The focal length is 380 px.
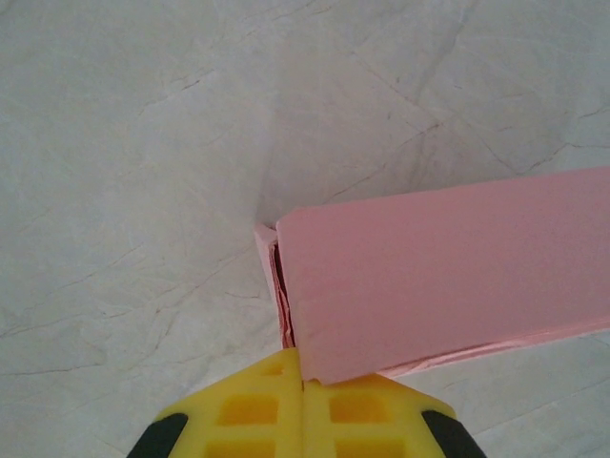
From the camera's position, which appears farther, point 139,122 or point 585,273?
point 139,122

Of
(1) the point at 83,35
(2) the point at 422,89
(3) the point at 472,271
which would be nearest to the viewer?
(3) the point at 472,271

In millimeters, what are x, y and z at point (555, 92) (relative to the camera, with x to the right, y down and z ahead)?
(144, -78, 208)

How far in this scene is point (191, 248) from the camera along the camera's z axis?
18.5 cm

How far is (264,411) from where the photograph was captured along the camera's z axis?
0.071 metres

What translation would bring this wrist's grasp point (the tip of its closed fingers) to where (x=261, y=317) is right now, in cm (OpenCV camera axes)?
(-2.1, 1.0, 10.2)

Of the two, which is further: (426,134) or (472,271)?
(426,134)

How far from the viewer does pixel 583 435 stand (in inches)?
9.54

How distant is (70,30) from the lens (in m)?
0.164

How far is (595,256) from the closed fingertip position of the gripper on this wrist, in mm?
79

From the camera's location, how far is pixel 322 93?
0.611 ft

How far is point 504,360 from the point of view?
0.737 ft

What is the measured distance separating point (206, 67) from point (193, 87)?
0.037 feet

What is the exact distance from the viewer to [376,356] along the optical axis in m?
0.076

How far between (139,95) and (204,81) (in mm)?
30

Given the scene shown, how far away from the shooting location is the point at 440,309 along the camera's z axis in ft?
0.268

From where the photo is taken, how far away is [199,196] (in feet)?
0.597

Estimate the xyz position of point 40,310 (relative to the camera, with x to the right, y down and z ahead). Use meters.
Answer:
(-0.123, 0.038, 0.176)

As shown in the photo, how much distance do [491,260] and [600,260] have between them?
1.20 inches

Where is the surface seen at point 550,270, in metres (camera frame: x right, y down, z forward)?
(0.061, 0.010, 0.090)

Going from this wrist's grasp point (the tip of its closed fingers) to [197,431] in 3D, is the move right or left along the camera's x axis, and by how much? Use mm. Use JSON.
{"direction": "left", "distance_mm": 17}

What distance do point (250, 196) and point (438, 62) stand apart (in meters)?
0.121

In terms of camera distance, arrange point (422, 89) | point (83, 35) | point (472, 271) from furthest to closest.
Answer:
point (422, 89) > point (83, 35) > point (472, 271)

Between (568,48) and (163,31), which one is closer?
(163,31)

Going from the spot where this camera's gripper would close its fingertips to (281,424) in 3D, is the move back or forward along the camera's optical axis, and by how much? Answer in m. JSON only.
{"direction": "back", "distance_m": 0.033}

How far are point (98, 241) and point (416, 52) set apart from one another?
184mm

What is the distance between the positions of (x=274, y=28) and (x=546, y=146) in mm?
164
